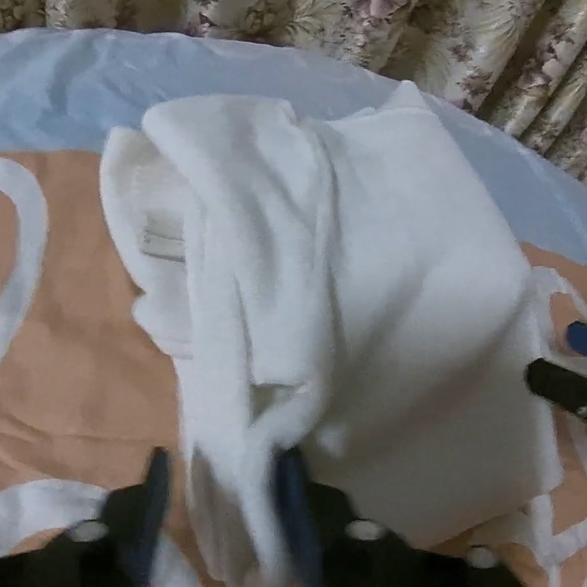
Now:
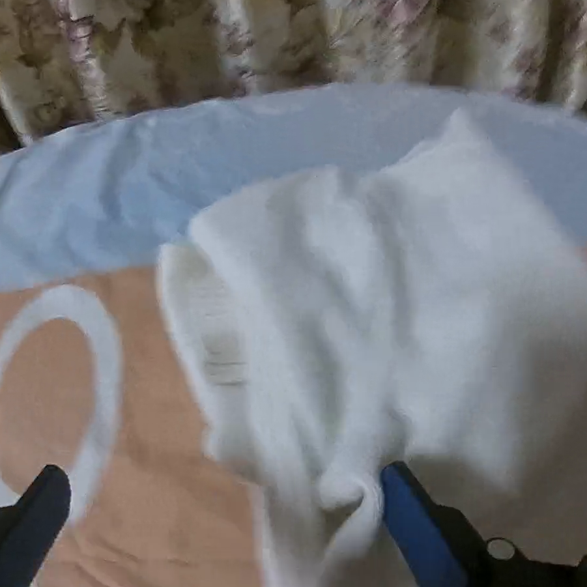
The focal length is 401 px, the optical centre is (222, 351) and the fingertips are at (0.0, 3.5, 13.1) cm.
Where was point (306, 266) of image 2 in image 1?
[253, 164]
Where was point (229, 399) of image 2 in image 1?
[164, 271]
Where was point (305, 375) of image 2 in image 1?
[245, 249]
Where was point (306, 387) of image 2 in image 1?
[245, 261]
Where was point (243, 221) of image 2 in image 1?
[197, 117]
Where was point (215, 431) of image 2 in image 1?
[148, 298]
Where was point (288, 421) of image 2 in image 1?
[227, 292]
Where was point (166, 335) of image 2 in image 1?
[98, 213]
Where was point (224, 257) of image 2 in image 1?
[175, 140]
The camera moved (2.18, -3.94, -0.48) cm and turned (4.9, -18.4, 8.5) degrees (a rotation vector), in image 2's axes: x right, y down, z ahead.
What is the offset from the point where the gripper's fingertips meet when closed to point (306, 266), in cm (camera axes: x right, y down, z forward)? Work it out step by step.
In image 1: (253, 164)
Lens distortion: too large to triangulate
Estimated depth ≈ 16.1 cm
Right of the camera ≈ 3.5 cm
Down from the camera ≈ -3.5 cm
Offset = (right, down, depth) − fingertips = (3.5, -3.5, 16.1) − (0.0, 3.5, 13.1) = (3.5, -7.0, 3.0) cm
Between the fingers? no
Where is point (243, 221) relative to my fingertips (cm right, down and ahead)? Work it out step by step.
In image 1: (197, 117)
Lens distortion: too large to triangulate
Estimated depth ≈ 17.8 cm
Right of the camera ≈ 1.0 cm
Down from the camera ≈ -6.0 cm
Offset = (right, down, depth) − fingertips = (1.0, -6.0, 17.8) − (0.0, 3.5, 13.1) = (1.0, -9.5, 4.7) cm
Between the fingers? no
